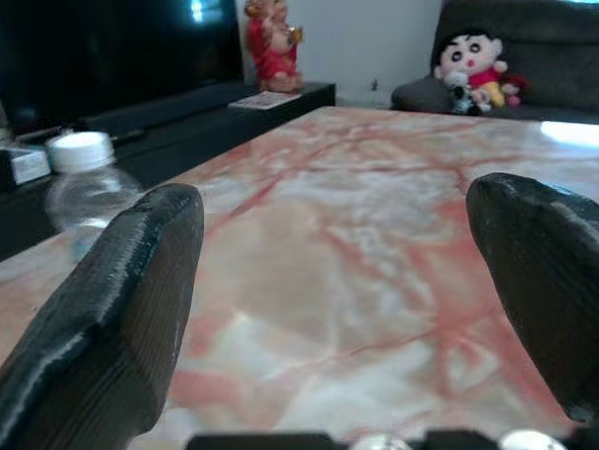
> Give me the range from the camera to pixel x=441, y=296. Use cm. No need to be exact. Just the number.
30
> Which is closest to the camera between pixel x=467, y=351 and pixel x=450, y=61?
pixel x=467, y=351
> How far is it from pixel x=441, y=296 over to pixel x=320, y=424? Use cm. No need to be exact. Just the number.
14
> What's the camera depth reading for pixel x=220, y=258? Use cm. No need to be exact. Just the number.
36
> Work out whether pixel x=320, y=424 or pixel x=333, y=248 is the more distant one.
pixel x=333, y=248
